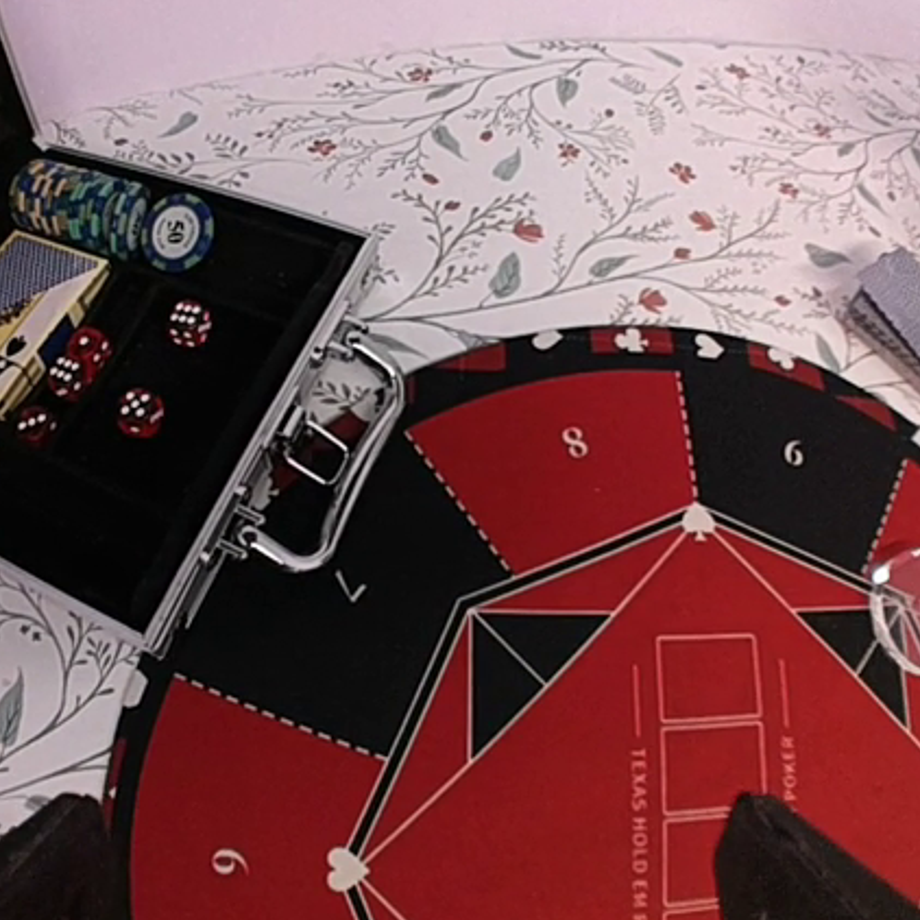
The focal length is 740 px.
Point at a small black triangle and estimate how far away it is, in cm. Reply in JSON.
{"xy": [546, 642], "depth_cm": 28.3}
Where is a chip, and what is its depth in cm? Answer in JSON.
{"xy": [179, 236], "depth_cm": 33.6}
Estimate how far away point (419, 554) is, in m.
0.296
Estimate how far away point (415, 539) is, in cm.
29.9
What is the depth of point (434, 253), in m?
0.362
